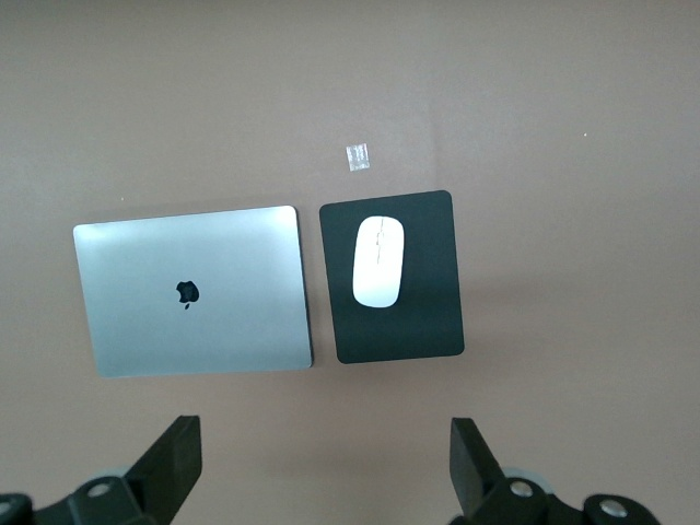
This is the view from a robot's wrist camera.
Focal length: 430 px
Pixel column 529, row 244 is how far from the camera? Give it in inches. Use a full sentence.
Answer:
Pixel column 529, row 244 lies at roughly 20.0 inches from the camera.
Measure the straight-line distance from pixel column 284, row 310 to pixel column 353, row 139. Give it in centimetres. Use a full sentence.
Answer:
The 3D distance between pixel column 284, row 310 and pixel column 353, row 139 comes to 22.9 centimetres.
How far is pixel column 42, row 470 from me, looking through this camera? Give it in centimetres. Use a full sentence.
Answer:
The distance between the lens and pixel column 42, row 470 is 62.6 centimetres.
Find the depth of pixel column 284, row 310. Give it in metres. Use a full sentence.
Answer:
The camera is separated from pixel column 284, row 310 by 0.541 metres.
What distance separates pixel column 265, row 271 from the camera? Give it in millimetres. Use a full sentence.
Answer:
The depth of pixel column 265, row 271 is 537 millimetres.
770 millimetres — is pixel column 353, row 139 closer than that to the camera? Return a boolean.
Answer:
true
